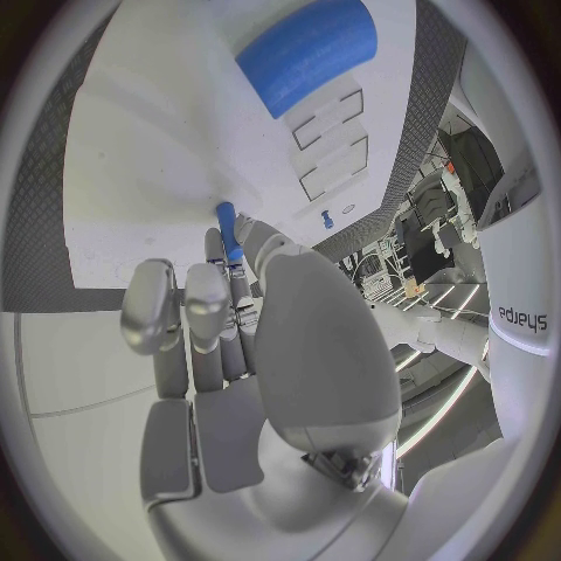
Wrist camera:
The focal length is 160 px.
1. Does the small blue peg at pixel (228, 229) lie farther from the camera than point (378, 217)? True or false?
false
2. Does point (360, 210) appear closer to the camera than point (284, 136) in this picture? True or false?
false
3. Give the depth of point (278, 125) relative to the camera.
9.2 cm
